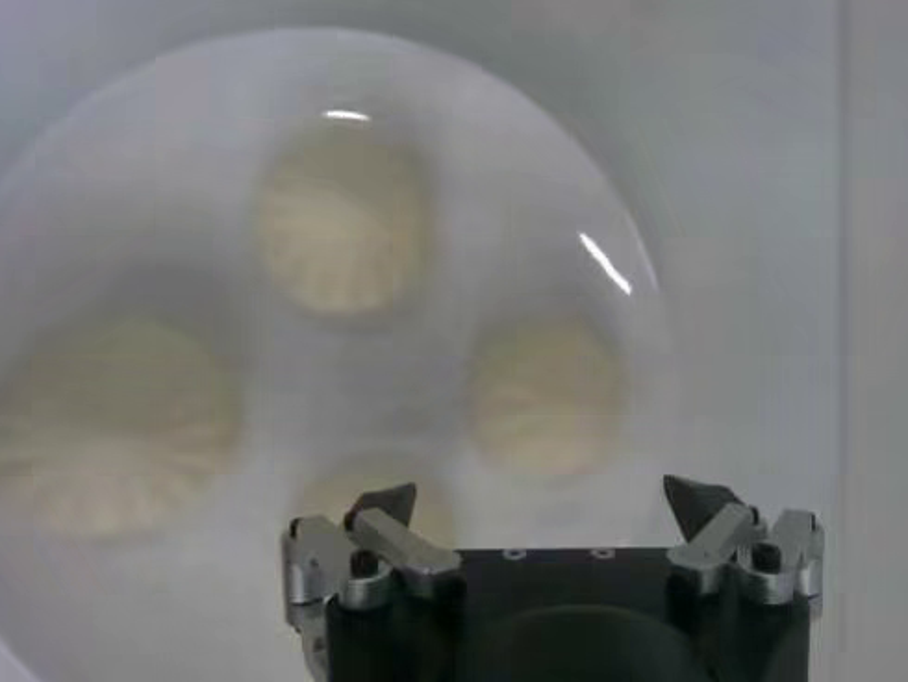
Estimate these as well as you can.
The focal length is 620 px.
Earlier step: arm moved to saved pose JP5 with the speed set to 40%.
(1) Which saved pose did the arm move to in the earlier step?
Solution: The arm moved to saved pose JP5.
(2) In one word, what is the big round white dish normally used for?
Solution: Serving
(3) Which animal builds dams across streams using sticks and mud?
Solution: The beaver
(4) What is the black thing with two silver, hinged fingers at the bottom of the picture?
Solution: It is a robot gripper.
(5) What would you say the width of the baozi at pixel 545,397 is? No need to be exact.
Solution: I'd put it at 8 centimetres.
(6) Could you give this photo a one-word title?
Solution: Buns
